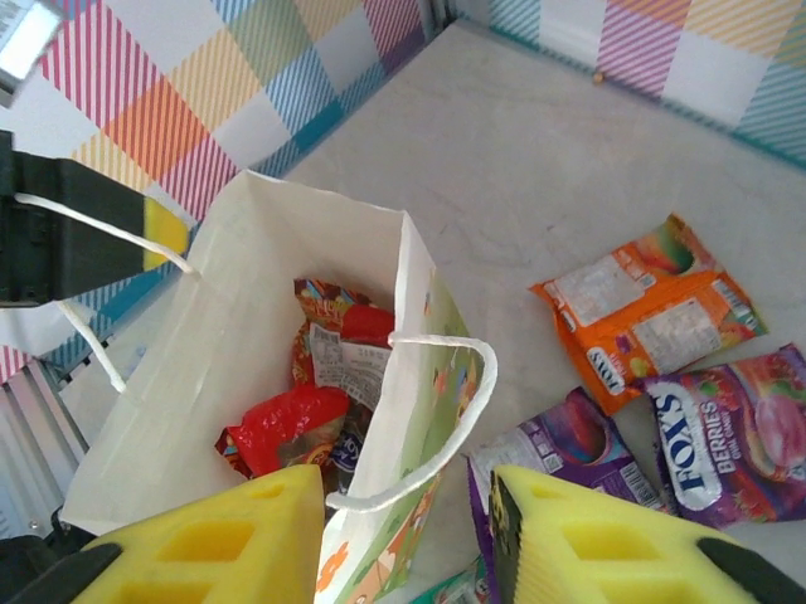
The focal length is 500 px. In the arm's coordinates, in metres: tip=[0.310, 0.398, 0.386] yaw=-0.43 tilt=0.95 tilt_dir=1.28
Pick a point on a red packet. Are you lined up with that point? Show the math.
Red packet: pixel (290, 422)
Spot straight below the gripper: (489, 542)
Gap right in the image ≈ -0.127 m
Gap up in the image ≈ 0.075 m
Image right, in the arm's axes = (cos(yaw), sin(yaw)) = (cos(-0.43), sin(-0.43)) = (0.909, -0.417)
Image up, in the arm's axes = (-sin(yaw), cos(yaw)) = (0.417, 0.909)
Move = gap right × image right + gap up × image up = -0.127 × (0.909, -0.417) + 0.075 × (0.417, 0.909) = (-0.084, 0.121) m
Goal = tip + move = (0.310, 0.398) + (-0.084, 0.121) = (0.226, 0.519) m
Length of the move = √((-0.084)² + 0.121²) = 0.147 m
Lined up (within 0.02 m)? 0.147 ≥ 0.02, so no
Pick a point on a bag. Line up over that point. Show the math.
Bag: pixel (151, 390)
Spot straight below the gripper: (489, 542)
Gap right in the image ≈ -0.159 m
Gap up in the image ≈ 0.067 m
Image right, in the arm's axes = (cos(yaw), sin(yaw)) = (cos(-0.43), sin(-0.43)) = (0.909, -0.417)
Image up, in the arm's axes = (-sin(yaw), cos(yaw)) = (0.417, 0.909)
Move = gap right × image right + gap up × image up = -0.159 × (0.909, -0.417) + 0.067 × (0.417, 0.909) = (-0.117, 0.127) m
Goal = tip + move = (0.310, 0.398) + (-0.117, 0.127) = (0.193, 0.525) m
Length of the move = √((-0.117)² + 0.127²) = 0.173 m
Already lined up (within 0.02 m)? 0.173 ≥ 0.02, so no
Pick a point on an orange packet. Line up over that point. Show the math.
Orange packet: pixel (649, 308)
Spot straight below the gripper: (489, 542)
Gap right in the image ≈ 0.156 m
Gap up in the image ≈ 0.180 m
Image right, in the arm's axes = (cos(yaw), sin(yaw)) = (cos(-0.43), sin(-0.43)) = (0.909, -0.417)
Image up, in the arm's axes = (-sin(yaw), cos(yaw)) = (0.417, 0.909)
Move = gap right × image right + gap up × image up = 0.156 × (0.909, -0.417) + 0.180 × (0.417, 0.909) = (0.217, 0.099) m
Goal = tip + move = (0.310, 0.398) + (0.217, 0.099) = (0.527, 0.497) m
Length of the move = √(0.217² + 0.099²) = 0.239 m
Already lined up (within 0.02 m)? 0.239 ≥ 0.02, so no
